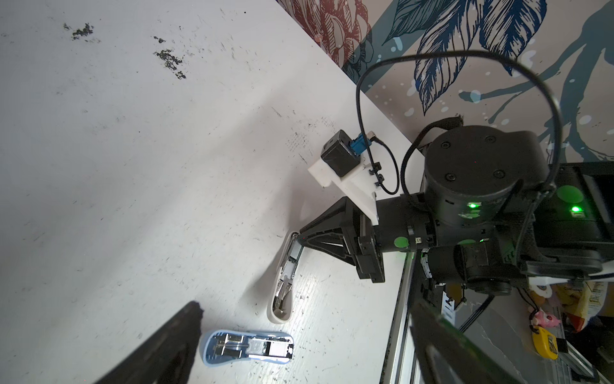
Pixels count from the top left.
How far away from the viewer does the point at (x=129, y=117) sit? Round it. Roughly 26 cm.
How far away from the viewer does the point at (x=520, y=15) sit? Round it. Roughly 35 cm.
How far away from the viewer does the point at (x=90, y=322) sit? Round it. Roughly 19 cm.
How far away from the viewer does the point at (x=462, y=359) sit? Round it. Roughly 7 cm.
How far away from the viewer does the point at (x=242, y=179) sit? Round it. Roughly 30 cm.
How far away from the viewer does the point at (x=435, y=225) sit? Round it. Roughly 21 cm.
